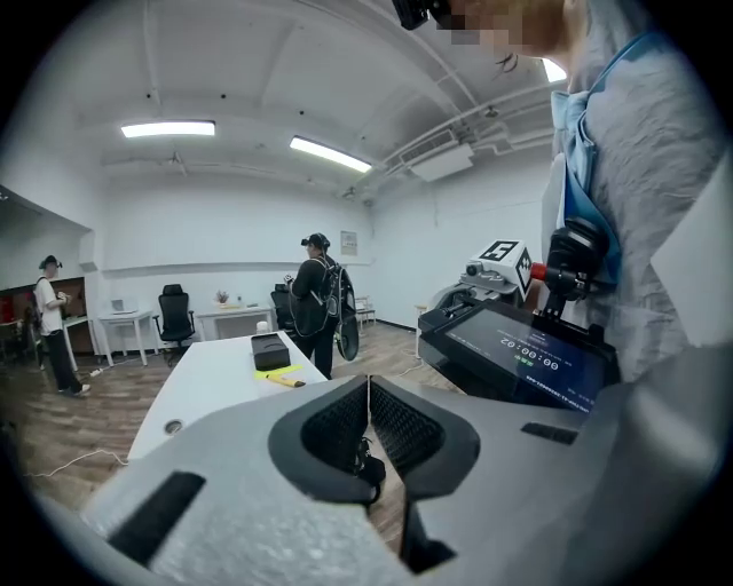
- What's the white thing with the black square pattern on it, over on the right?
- A fiducial marker block
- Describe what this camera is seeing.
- A fisheye view past a gripper's dark ridged fingers shows a white room with a wood-look floor, a white table holding a black box and a yellow item, two people in headgear further back, and someone close by on the right next to a screen.
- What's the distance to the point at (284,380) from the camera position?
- 0.49m.
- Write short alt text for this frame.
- Wide-angle gripper view of a white-walled room with tables, office chairs and people wearing head-mounted gear.
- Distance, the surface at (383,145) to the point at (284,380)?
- 3.35m.
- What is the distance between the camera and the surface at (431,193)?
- 2.83m.
